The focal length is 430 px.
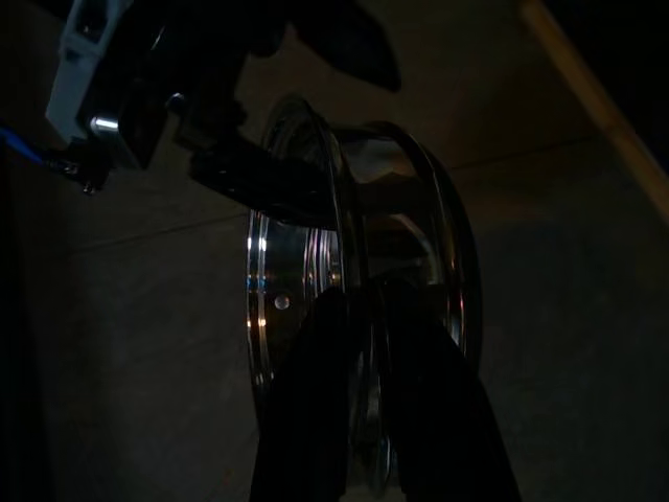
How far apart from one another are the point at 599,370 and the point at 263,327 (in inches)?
14.15

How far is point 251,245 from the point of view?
0.239 m

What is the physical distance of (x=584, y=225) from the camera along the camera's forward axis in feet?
1.634

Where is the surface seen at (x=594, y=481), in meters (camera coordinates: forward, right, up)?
(0.366, 0.228, -0.209)

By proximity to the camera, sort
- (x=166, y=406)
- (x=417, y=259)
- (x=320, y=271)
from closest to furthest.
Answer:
(x=417, y=259) < (x=320, y=271) < (x=166, y=406)

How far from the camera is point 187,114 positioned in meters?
0.143

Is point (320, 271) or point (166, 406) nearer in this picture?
point (320, 271)

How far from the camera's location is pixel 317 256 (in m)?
0.224

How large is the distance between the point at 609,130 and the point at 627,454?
0.425 metres

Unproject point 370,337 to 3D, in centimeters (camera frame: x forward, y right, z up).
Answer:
(9.1, 0.7, -2.0)

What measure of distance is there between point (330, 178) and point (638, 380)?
0.462 m

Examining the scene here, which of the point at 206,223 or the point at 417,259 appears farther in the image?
the point at 206,223

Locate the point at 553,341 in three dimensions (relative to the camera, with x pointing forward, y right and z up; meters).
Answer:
(0.415, 0.216, -0.095)

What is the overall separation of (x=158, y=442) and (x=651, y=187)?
2.110 ft

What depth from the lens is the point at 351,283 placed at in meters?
0.099

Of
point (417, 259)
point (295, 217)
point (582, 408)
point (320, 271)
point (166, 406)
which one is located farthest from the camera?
point (582, 408)

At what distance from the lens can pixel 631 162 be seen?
0.565 m

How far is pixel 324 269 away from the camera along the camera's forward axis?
0.718 feet

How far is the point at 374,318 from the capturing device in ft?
0.299

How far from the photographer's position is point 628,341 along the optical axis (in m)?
0.439

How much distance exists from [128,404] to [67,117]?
0.821ft

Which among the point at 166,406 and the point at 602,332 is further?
the point at 602,332

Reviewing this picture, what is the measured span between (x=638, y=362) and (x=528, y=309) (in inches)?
5.22
